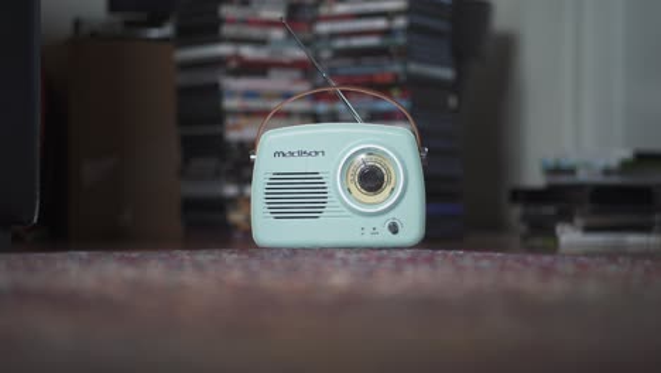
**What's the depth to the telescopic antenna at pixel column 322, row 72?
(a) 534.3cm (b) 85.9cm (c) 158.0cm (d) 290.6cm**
c

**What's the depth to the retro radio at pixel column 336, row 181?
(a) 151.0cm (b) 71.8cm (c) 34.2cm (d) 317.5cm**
a

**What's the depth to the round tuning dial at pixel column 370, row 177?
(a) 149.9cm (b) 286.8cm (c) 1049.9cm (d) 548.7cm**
a

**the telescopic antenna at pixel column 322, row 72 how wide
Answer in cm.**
0.6cm

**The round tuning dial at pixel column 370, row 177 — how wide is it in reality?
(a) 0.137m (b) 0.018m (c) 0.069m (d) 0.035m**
c

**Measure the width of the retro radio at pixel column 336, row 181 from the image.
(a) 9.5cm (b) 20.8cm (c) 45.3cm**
b

